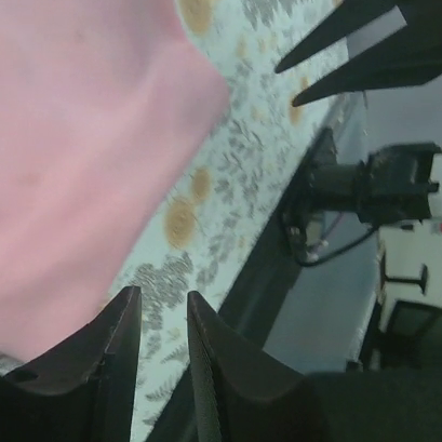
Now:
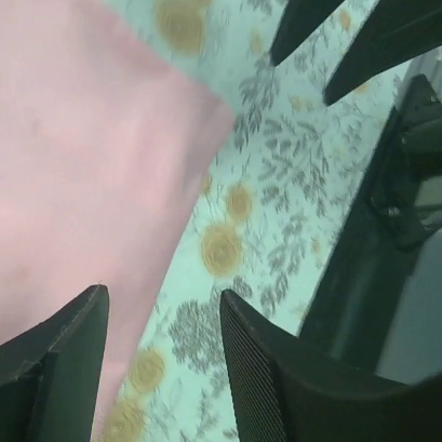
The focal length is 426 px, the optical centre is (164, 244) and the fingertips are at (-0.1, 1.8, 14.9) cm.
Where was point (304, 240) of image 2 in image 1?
[235, 235]
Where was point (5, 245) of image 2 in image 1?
[24, 143]
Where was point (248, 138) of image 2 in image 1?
[218, 130]
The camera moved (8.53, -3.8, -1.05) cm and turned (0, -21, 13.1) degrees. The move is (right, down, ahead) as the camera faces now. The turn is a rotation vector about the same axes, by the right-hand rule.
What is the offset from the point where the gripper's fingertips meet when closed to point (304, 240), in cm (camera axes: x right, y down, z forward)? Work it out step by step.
Same point in image 1: (235, 235)
Lens distortion: small
Without the rotation = (235, 235) rotated by (0, 21, -13.1) degrees = (408, 196)
Shift in x = 408 - 304 = 104 px
Pixels from centre = 408 - 164 = 244 px
Depth = (focal length * move right - pixels from centre * move ahead) / shift = (426 * 8.53 - 244 * (-1.05)) / 104 = (3633.78 - (-256.2)) / 104 = 3889.98 / 104 = 37.4 cm
Right of the camera = (x - centre x) * depth / focal length = (304 - 164) * 37.4 / 426 = 12.3 cm
Down from the camera = (y - centre y) * depth / focal length = (240 - 244) * 37.4 / 426 = -0.4 cm
Offset = (right, down, depth) - fingertips = (12.3, -0.4, 37.4) - (-0.1, 1.8, 14.9) = (12.4, -2.2, 22.5) cm
Would closing now pinch that exact spot? no
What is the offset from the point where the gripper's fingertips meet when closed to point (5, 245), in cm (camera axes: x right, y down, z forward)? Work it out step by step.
Same point in image 1: (24, 143)
Lens distortion: small
Without the rotation = (24, 143) rotated by (0, 21, -13.1) degrees = (166, 164)
Shift in x = 166 - 5 = 161 px
Pixels from centre = 166 - 164 = 2 px
Depth = (focal length * move right - pixels from centre * move ahead) / shift = (426 * 8.53 - 2 * (-1.05)) / 161 = (3633.78 - (-2.1)) / 161 = 3635.88 / 161 = 22.6 cm
Right of the camera = (x - centre x) * depth / focal length = (5 - 164) * 22.6 / 426 = -8.4 cm
Down from the camera = (y - centre y) * depth / focal length = (245 - 244) * 22.6 / 426 = 0.1 cm
Offset = (right, down, depth) - fingertips = (-8.4, 0.1, 22.6) - (-0.1, 1.8, 14.9) = (-8.3, -1.7, 7.7) cm
Would closing now pinch that exact spot? no
